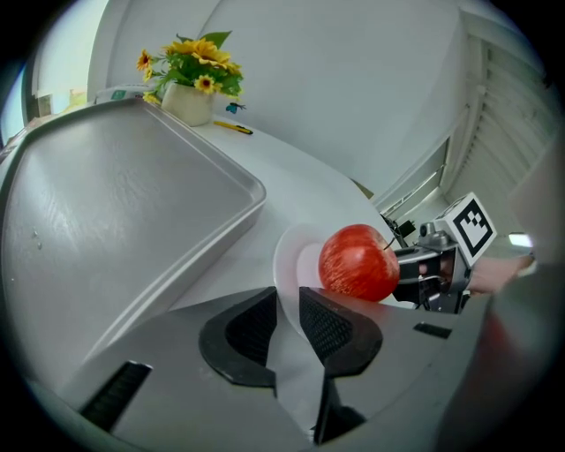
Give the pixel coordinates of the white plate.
(287,260)
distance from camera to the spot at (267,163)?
24.9 centimeters.
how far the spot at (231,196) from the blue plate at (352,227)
Not in this picture.
